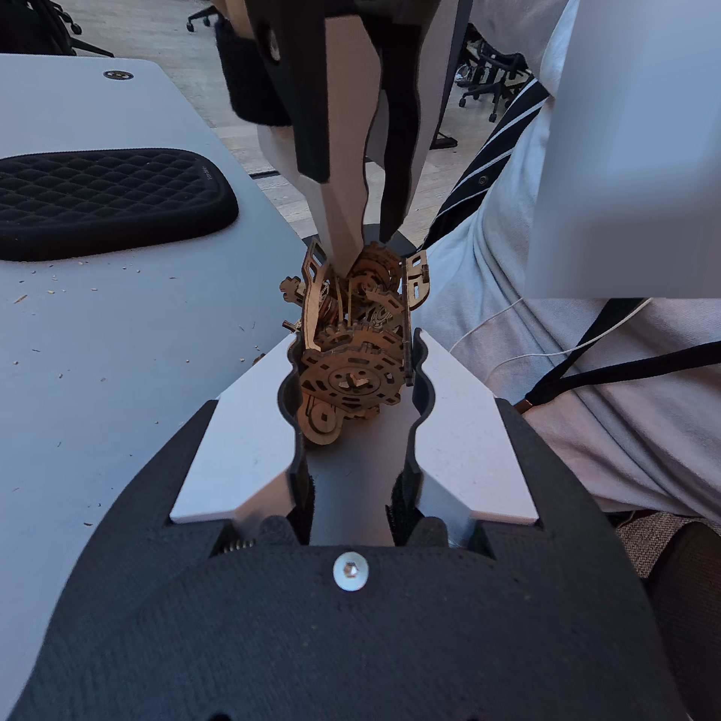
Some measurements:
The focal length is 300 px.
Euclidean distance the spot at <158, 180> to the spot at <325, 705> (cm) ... 34.2
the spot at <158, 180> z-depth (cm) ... 26.0
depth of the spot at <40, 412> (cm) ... 15.7
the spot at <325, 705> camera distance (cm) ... 3.8
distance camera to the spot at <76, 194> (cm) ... 23.3
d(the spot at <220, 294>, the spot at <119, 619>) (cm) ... 20.6
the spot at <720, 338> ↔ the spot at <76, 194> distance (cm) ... 42.8
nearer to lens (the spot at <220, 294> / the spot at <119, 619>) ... spot at <119, 619>
